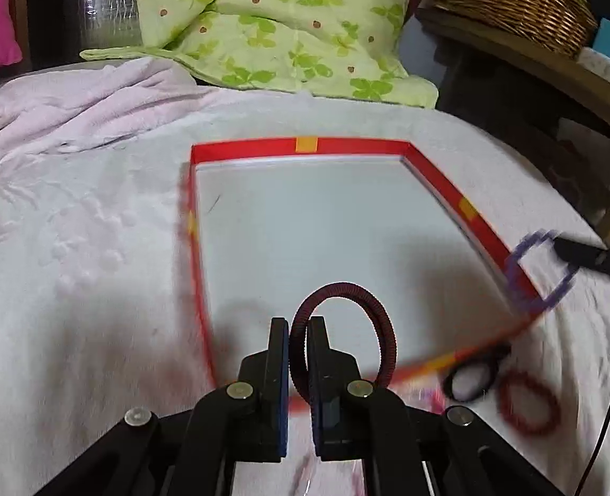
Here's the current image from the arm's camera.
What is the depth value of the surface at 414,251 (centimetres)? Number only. 27.9
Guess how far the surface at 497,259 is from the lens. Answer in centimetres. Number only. 27.8
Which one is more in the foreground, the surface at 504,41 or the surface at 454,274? surface at 454,274
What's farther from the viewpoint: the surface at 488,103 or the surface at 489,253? surface at 488,103
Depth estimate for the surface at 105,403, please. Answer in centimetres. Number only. 15.2
